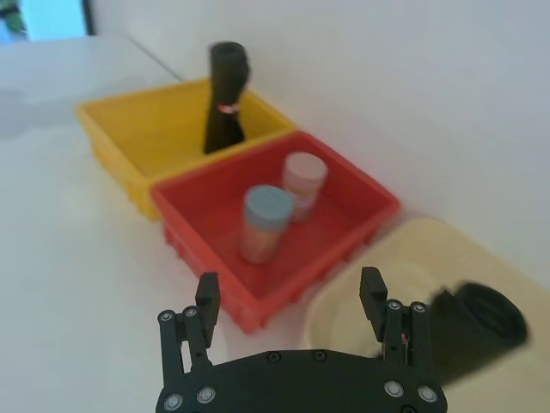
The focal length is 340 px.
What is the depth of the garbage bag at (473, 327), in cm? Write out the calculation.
Real size ~ 4.8 cm
Endpoints: (456, 287), (488, 362)
Apparent size = sqrt((488 - 456)**2 + (362 - 287)**2) = 82 px
Depth = focal length * real size / apparent size = 340 * 4.8 / 82 = 19.9 cm
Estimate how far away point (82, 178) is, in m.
0.43
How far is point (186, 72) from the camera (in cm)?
64.0
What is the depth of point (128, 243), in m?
0.38
